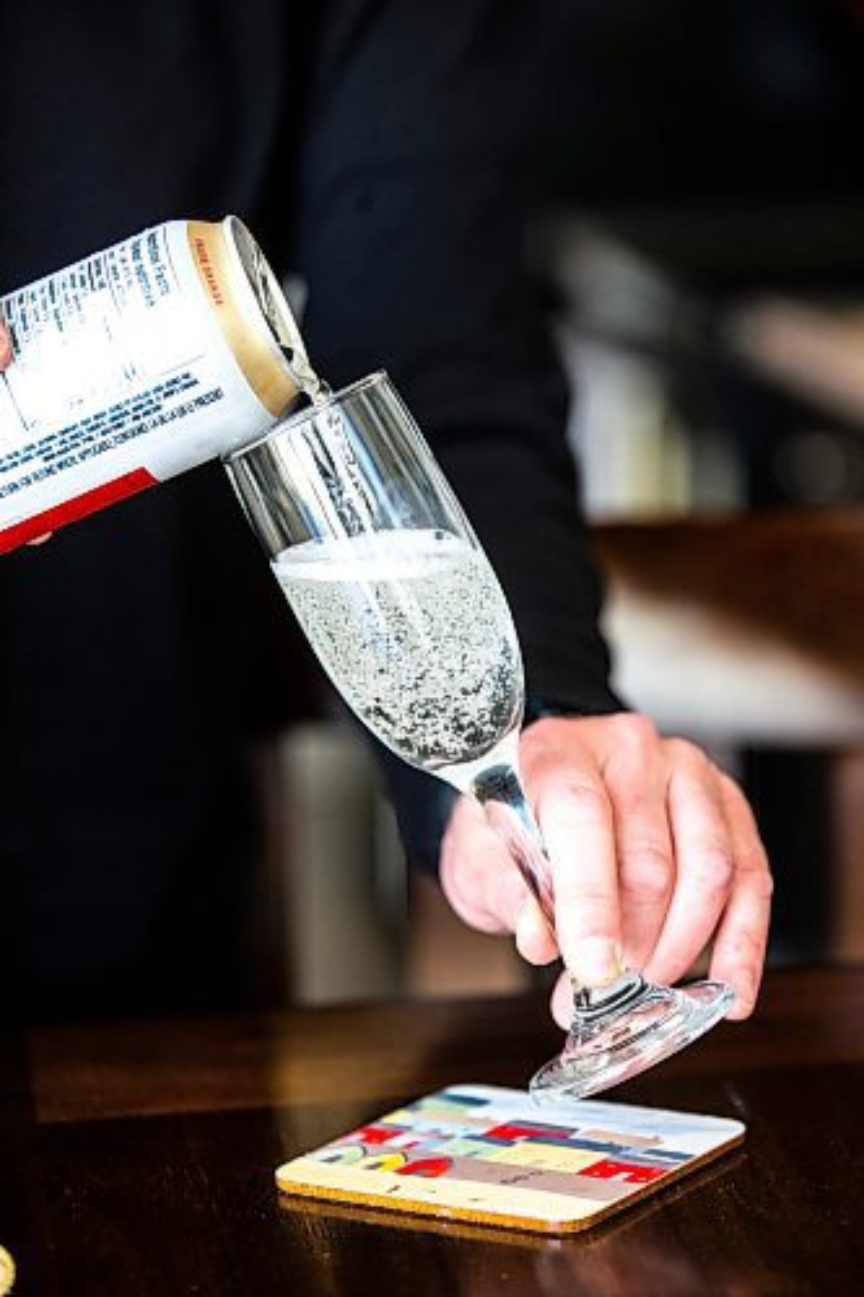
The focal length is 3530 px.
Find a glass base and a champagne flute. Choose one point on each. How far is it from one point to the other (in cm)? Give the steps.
Glass base: pixel (629, 1036), depth ≈ 95.3 cm
Champagne flute: pixel (434, 665), depth ≈ 91.7 cm
Difference across the image ≈ 11.3 cm
Depth difference = 95.3 - 91.7 = 3.6 cm
Total distance = √(difference across the image² + depth difference²) = √(11.3² + 3.6²) = 11.9 cm
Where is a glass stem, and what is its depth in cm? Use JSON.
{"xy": [538, 875], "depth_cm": 97.4}
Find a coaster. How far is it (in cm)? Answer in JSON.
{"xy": [509, 1158], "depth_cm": 94.1}
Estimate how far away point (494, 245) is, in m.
1.286
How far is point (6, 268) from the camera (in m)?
1.223
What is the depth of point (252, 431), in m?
0.905
